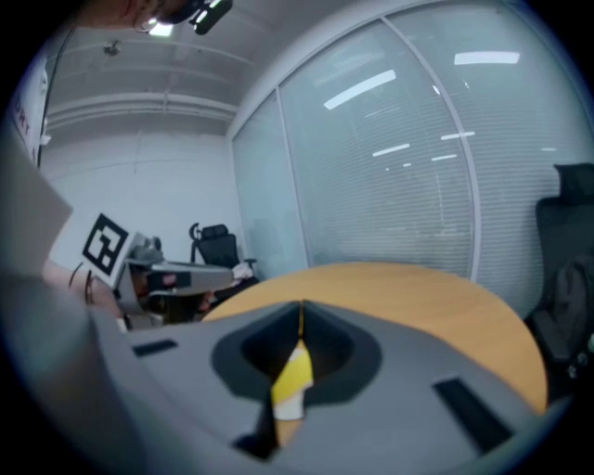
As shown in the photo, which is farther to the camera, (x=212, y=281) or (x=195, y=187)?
(x=195, y=187)

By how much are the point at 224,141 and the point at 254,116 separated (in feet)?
3.015

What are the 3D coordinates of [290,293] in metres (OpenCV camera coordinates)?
(-0.035, 0.250, 0.563)

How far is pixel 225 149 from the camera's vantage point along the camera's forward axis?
6.041ft

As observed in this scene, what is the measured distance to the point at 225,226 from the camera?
5.590 ft

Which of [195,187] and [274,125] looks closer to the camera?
[274,125]

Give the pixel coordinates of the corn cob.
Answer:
(293, 373)

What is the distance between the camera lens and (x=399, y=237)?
0.640m

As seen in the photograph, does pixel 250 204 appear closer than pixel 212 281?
No

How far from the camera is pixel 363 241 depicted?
0.788 m

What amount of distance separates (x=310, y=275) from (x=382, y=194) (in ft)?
1.908

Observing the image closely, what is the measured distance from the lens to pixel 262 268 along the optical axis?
5.570 ft

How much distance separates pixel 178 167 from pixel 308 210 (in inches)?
73.83

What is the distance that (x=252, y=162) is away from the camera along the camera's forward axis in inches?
55.24

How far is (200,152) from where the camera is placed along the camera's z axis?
160.6 cm

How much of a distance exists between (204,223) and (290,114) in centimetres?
158.9

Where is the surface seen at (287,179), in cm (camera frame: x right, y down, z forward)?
(-9.8, -45.3, 110.4)

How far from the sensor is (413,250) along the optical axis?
1.966ft
